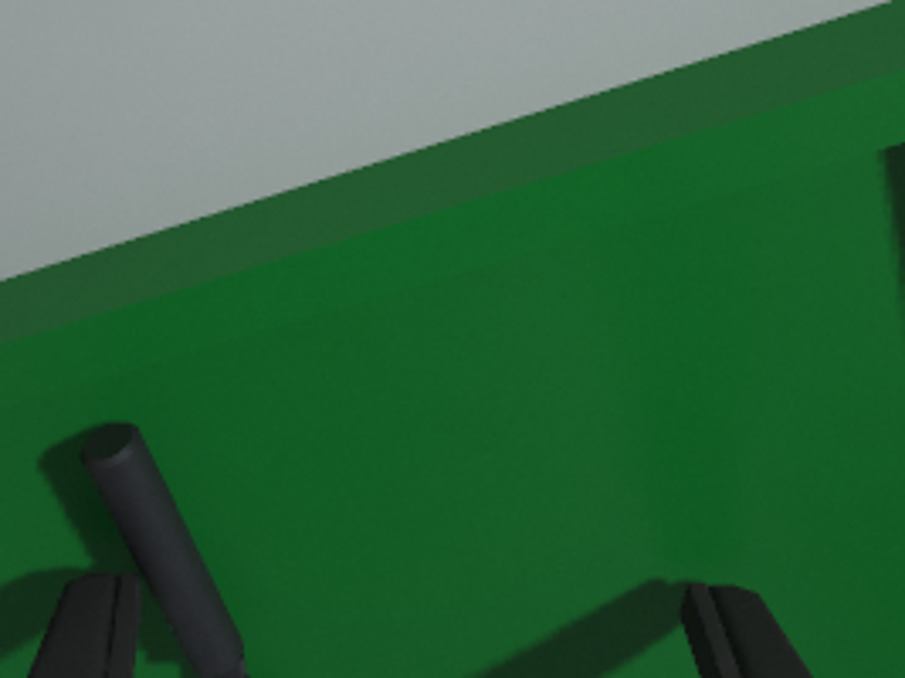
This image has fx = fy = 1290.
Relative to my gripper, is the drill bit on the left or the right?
left
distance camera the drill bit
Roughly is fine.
roughly 14 centimeters
